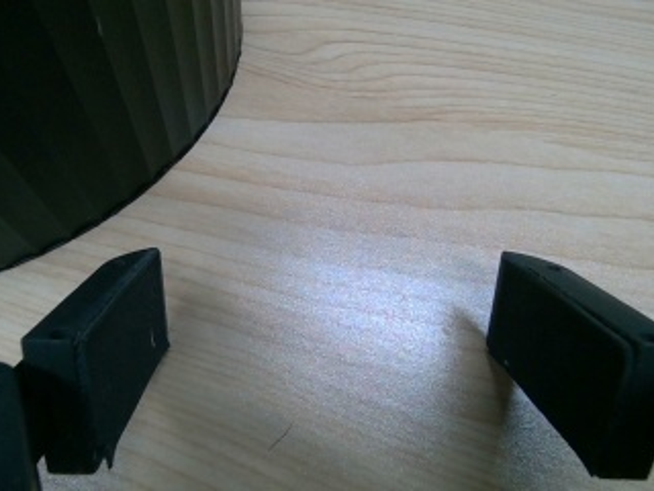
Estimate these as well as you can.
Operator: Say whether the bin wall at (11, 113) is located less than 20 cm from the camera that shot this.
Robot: Yes
